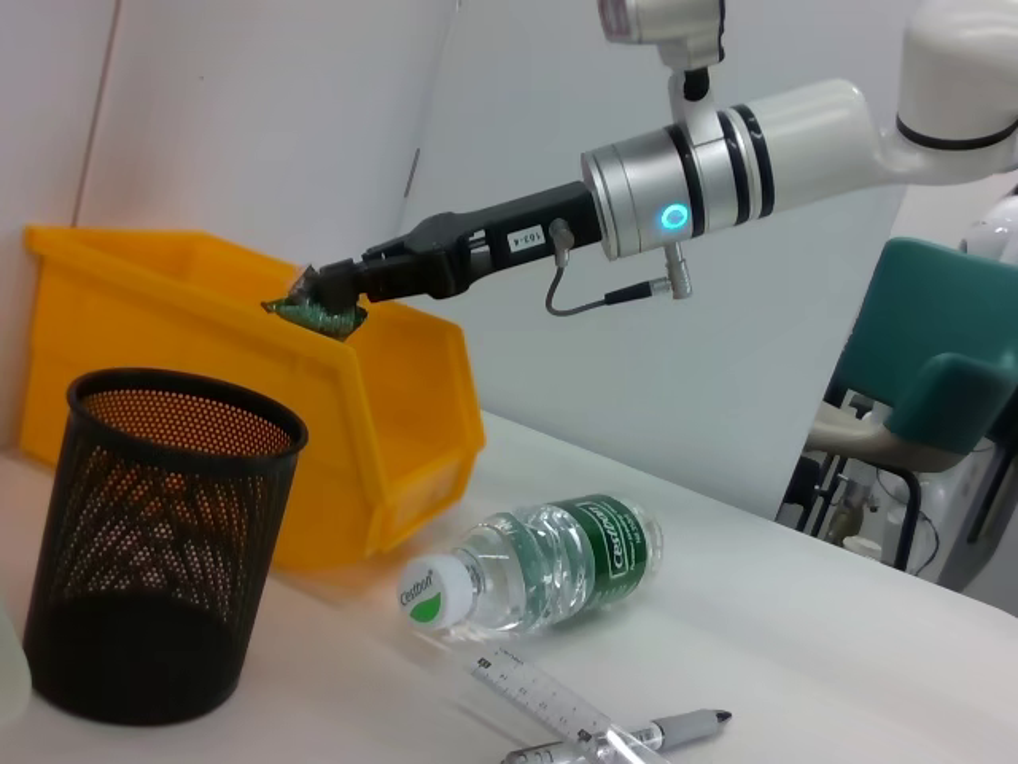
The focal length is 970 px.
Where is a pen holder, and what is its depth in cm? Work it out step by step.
Pixel: (153, 559)
Endpoints: (130, 724), (196, 375)
Size in pixels = √((196 − 130)² + (724 − 375)²) = 355 px
True size ≈ 13.0 cm
Distance from the camera = focal length × true size ÷ size in pixels = 970 × 13.0 ÷ 355 = 35.5 cm
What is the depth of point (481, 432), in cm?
56.2
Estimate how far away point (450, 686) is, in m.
0.422
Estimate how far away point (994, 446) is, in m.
1.925
